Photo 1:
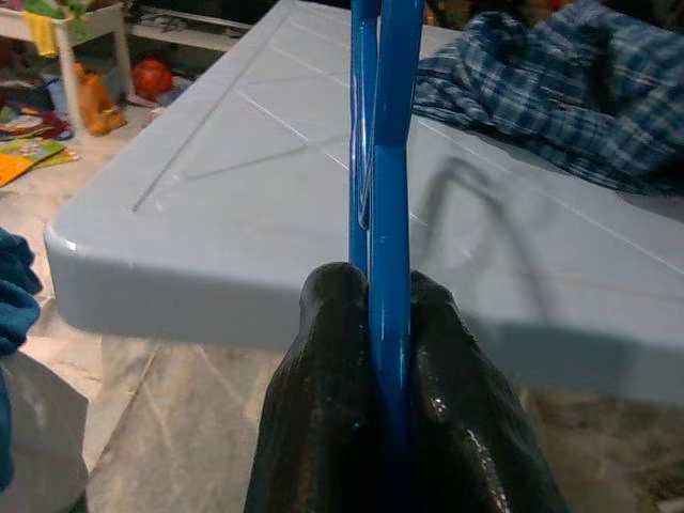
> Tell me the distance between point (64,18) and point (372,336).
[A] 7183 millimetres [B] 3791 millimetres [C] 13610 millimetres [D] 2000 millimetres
[D]
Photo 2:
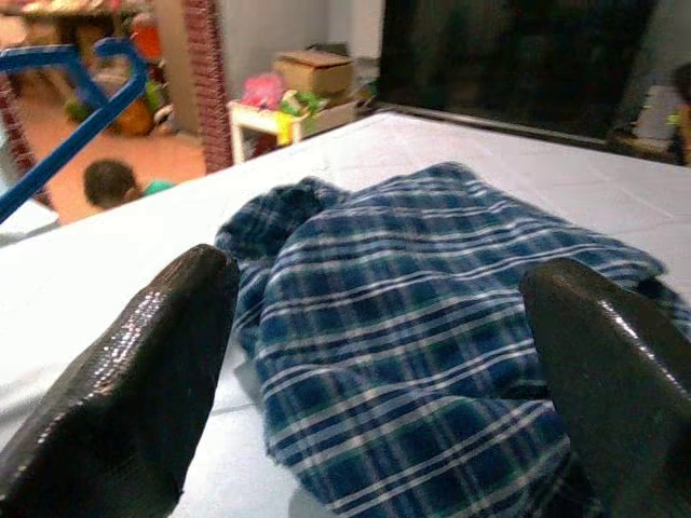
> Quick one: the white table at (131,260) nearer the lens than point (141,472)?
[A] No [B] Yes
[A]
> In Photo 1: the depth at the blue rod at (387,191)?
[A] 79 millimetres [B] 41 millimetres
[A]
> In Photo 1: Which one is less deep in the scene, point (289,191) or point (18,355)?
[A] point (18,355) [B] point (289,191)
[B]
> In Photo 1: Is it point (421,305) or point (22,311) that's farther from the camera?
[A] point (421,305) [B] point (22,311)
[B]
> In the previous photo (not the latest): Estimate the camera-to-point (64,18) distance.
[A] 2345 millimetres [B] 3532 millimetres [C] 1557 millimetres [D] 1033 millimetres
[C]
